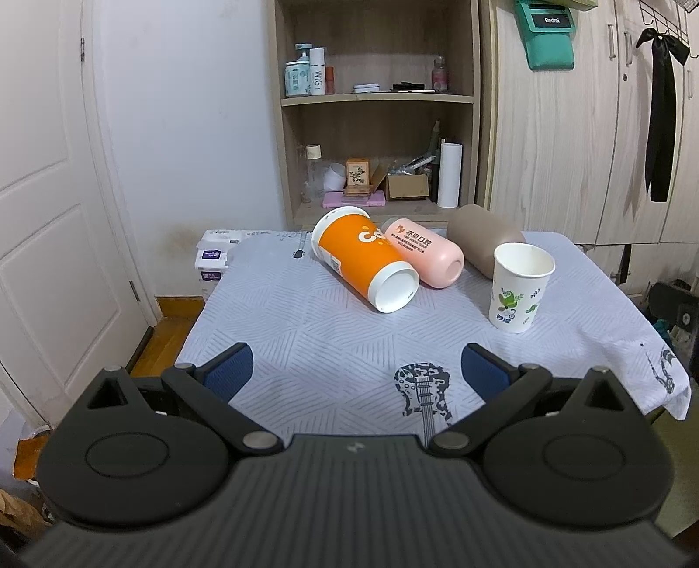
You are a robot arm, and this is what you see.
- Compute the depth of the point at <492, 224> in camera coordinates.
- I'd estimate 400 millimetres.
- Which of the pale grey cloth at <331, 385> and the point at <556, 107> is at the greater distance from the camera?
- The farther one is the point at <556, 107>.
- Tell me how far into the scene the point at <242, 260> sits, measured from the camera.
- That's 482 millimetres.
- depth from camera for the point at <392, 98>
- Close to 683 millimetres.
- Can you tell how far the point at <514, 161> is from the camera?
- About 676 millimetres from the camera.
